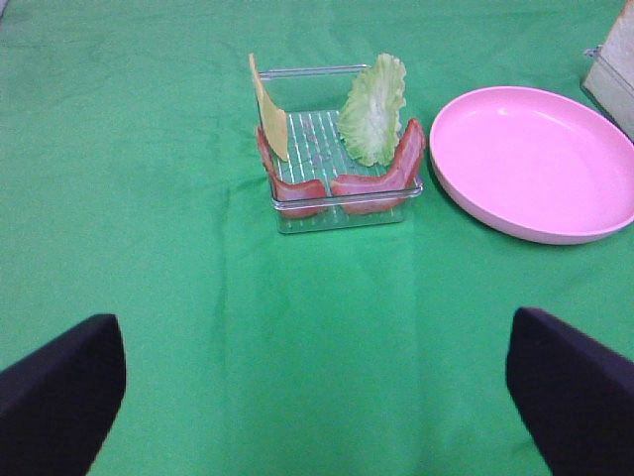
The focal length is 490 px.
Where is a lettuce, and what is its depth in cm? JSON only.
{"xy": [369, 124], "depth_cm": 49.3}
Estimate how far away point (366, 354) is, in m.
0.379
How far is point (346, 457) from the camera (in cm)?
33.3
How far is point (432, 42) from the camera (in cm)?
66.4
